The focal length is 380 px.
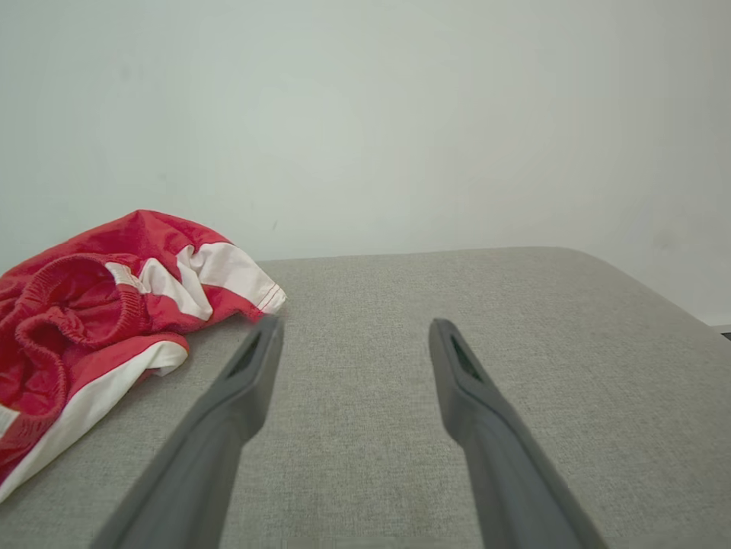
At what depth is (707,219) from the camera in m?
0.679

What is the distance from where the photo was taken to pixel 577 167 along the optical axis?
61.7cm

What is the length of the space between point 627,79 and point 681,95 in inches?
3.98

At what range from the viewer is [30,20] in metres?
0.482

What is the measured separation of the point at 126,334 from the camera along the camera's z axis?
245mm

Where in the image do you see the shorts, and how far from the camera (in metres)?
(63, 336), 0.234 metres

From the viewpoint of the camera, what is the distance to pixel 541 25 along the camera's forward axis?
0.524m

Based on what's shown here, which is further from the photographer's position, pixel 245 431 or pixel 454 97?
pixel 454 97

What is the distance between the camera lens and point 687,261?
0.720 m

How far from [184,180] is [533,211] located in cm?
58.0

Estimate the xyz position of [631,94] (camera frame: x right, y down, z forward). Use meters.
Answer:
(0.413, -0.278, 0.572)

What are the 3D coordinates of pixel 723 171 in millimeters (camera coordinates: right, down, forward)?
(624, -180, 636)

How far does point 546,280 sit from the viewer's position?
40.1 centimetres

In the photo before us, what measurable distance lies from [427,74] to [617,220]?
42.7 cm

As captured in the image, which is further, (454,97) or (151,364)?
(454,97)

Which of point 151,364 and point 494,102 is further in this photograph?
point 494,102

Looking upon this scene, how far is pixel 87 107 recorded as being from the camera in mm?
533
